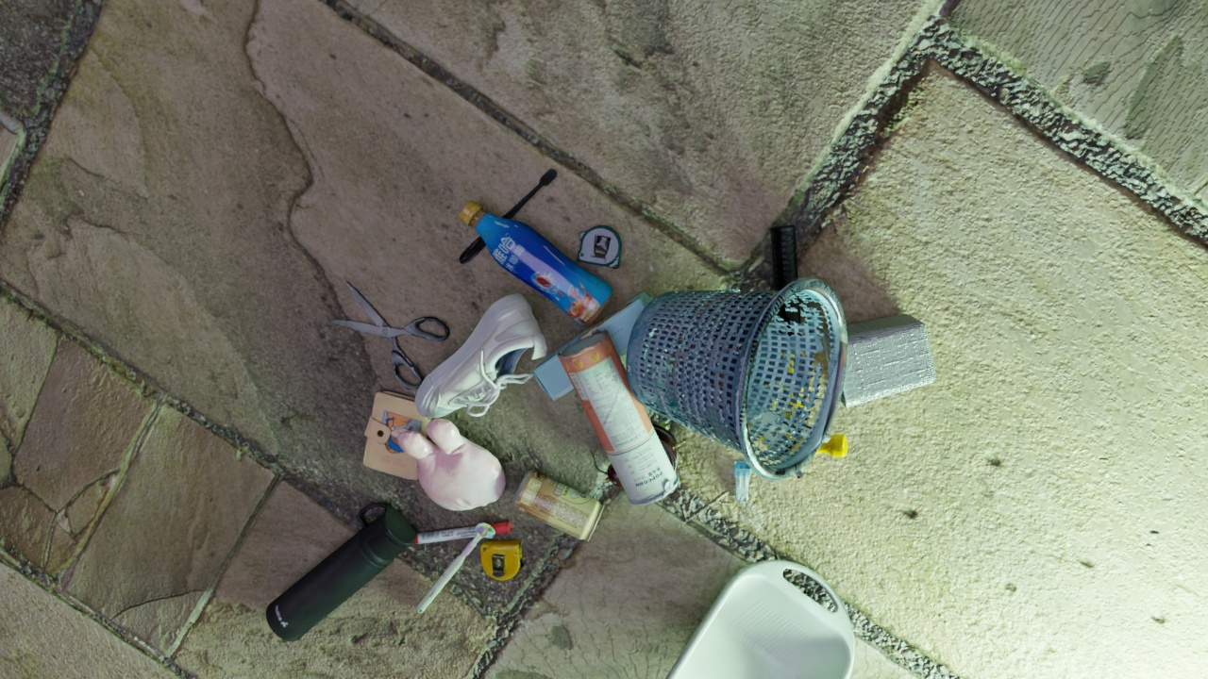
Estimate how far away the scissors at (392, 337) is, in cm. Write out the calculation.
Opposite edges: (346, 282), (445, 340)
Physical span across the line of sight ≈ 15.8 cm
Span in the image = √((445 - 346)² + (340 - 282)²) = 115 px
Focal length ≈ 870 px
Depth = focal length · physical span / span in the image = 870 · 15.8 / 115 = 119.5 cm
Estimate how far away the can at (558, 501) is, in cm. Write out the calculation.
Opposite edges: (519, 486), (597, 524)
Physical span across the line of sight ≈ 11.8 cm
Span in the image = √((597 - 519)² + (524 - 486)²) = 87 px
Depth = focal length · physical span / span in the image = 870 · 11.8 / 87 = 118.0 cm
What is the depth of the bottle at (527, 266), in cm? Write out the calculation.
Opposite edges: (463, 207), (602, 309)
Physical span across the line of sight ≈ 22.2 cm
Span in the image = √((602 - 463)² + (309 - 207)²) = 172 px
Depth = focal length · physical span / span in the image = 870 · 22.2 / 172 = 112.3 cm
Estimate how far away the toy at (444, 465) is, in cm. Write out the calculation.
Opposite edges: (431, 419), (479, 507)
Physical span across the line of sight ≈ 13.6 cm
Span in the image = √((479 - 431)² + (507 - 419)²) = 100 px
Depth = focal length · physical span / span in the image = 870 · 13.6 / 100 = 118.3 cm
